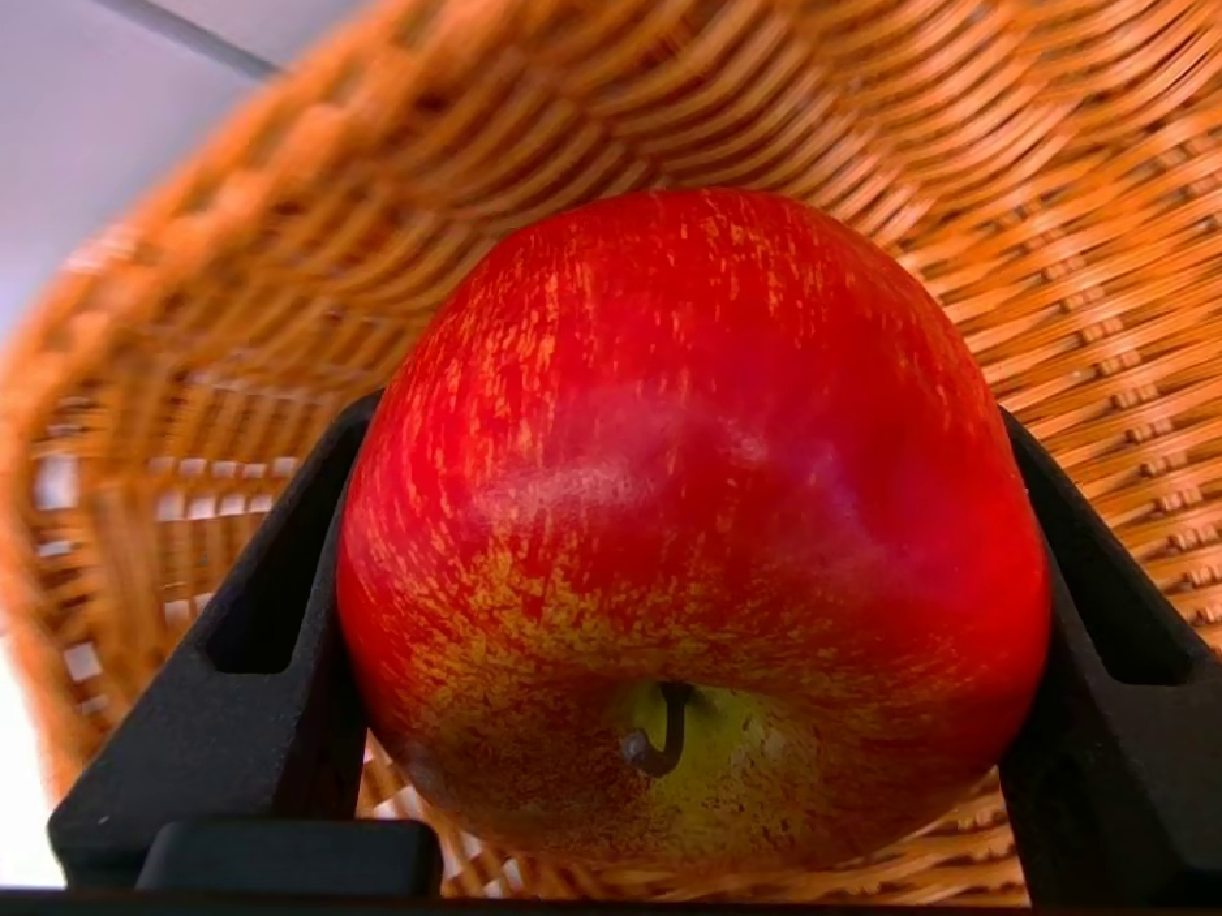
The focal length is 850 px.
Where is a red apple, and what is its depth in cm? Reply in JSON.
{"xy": [689, 542], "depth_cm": 6.3}
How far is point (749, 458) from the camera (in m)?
0.06
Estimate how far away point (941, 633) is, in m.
0.07
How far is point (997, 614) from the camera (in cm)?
7.1
